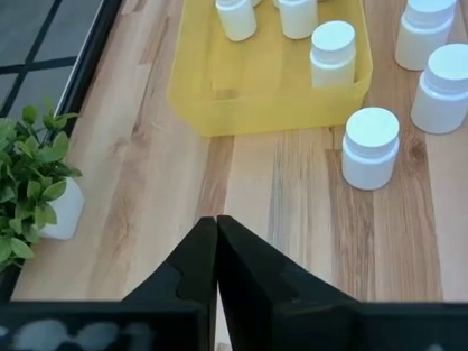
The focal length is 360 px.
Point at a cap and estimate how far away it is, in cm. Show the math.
Position in the image: (456, 61)
Opposite edges: (445, 92), (464, 43)
Size in pixels = √((464 − 445)² + (92 − 43)²) = 53 px
Actual size ≈ 3.9 cm
Distance = focal length × actual size / size in pixels = 360 × 3.9 / 53 = 26.5 cm
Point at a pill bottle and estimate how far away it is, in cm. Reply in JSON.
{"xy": [371, 141], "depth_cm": 26.0}
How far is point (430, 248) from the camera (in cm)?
27.8
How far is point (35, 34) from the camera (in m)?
2.311
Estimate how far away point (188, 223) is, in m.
0.359
